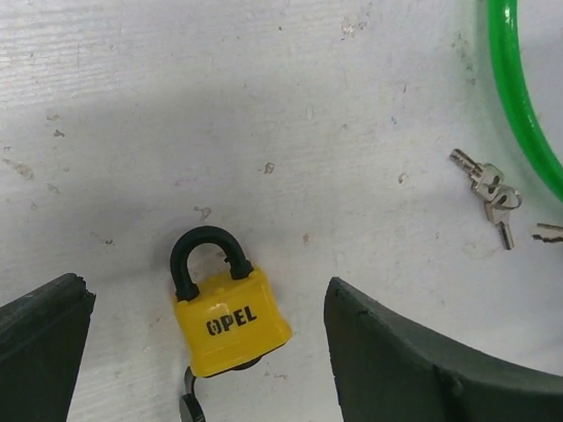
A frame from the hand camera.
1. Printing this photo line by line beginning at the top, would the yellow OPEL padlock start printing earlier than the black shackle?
no
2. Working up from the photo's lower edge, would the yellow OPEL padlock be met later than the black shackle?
no
